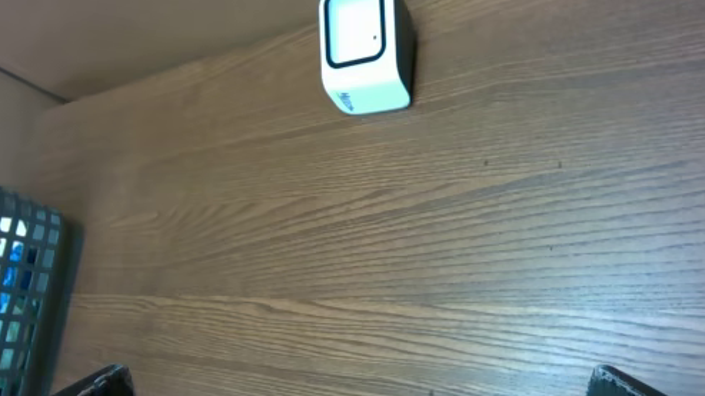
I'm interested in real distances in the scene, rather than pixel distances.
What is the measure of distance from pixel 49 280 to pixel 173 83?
0.364 m

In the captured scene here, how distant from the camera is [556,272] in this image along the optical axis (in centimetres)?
38.5

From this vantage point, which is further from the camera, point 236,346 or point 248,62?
point 248,62

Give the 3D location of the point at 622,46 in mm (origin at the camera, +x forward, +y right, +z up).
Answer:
(421, 245, 137)

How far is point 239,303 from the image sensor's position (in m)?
0.547

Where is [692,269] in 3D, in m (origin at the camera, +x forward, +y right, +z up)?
(0.338, 0.254, -0.053)

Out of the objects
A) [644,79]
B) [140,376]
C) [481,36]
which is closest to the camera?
[644,79]

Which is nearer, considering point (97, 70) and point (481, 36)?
point (481, 36)

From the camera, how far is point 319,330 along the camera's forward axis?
480 millimetres

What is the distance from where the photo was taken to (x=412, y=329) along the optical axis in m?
0.431

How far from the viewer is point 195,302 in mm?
583

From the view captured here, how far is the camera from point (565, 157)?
0.414 m

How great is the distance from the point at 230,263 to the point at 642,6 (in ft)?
1.675

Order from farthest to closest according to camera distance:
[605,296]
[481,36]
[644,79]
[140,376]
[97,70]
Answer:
[97,70]
[140,376]
[481,36]
[644,79]
[605,296]

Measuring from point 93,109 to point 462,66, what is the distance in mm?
714

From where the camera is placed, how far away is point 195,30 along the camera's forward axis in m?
0.709

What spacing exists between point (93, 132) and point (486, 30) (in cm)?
71.1

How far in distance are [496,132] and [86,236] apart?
661 millimetres

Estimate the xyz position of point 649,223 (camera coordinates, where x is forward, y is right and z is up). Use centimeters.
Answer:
(36.3, 23.7, -2.1)

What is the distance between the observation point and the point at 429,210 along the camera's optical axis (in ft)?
1.519

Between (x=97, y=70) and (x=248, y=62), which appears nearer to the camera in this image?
(x=248, y=62)

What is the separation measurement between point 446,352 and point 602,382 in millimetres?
340

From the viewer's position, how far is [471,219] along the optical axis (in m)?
0.438
